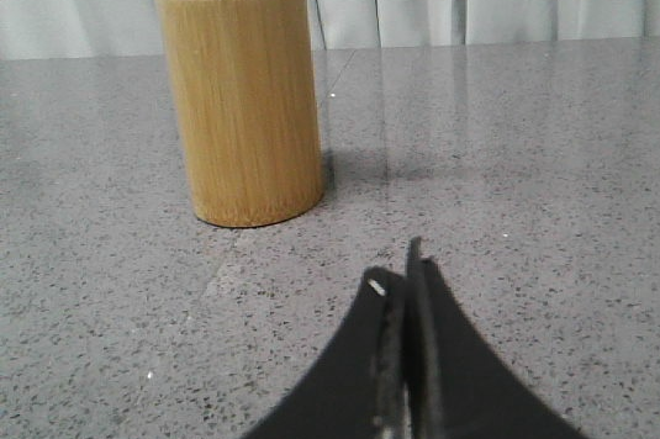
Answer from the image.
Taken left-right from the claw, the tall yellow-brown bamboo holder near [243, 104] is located eight centimetres to the left.
